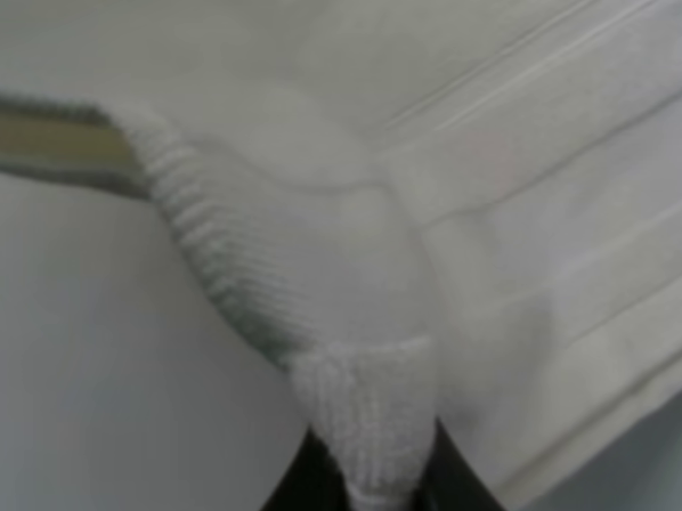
How far from the camera would you say the point at (349, 134) is?
~22.3 cm
How far is the point at (344, 154) from me, looking through this camera?
~22.0 cm
How far is the point at (187, 45) located from the point at (501, 97)?
~10.3 cm
